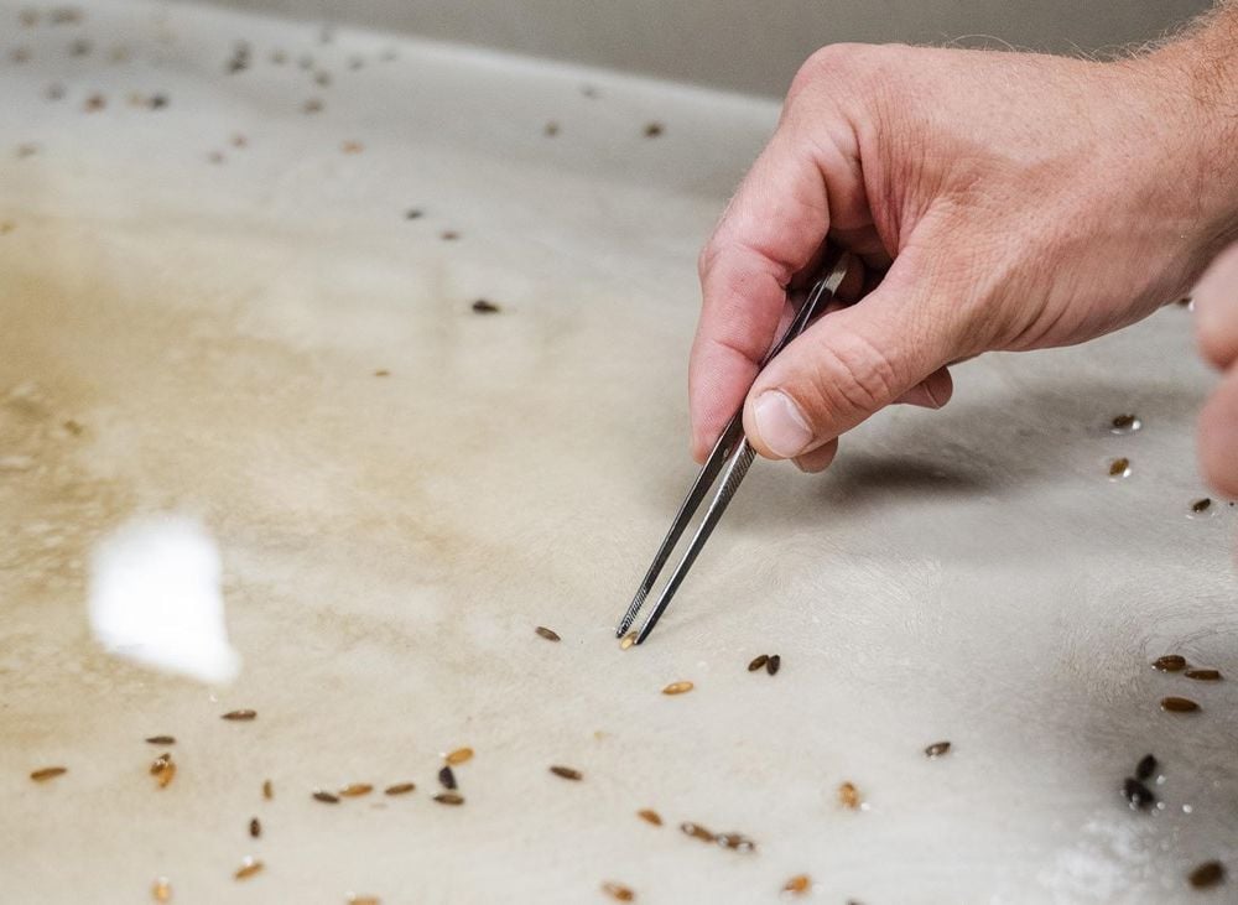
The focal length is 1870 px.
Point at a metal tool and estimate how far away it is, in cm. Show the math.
Location: (723, 466)
Edges: (619, 636), (842, 254)
Apparent span = sqrt((842 - 619)^2 + (636 - 254)^2) = 442 px
Real span: about 11.3 cm
Distance = focal length * real span / apparent span = 1870 * 11.3 / 442 = 47.8 cm
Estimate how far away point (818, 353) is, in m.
0.46
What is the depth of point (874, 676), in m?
0.45
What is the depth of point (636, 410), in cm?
54.2
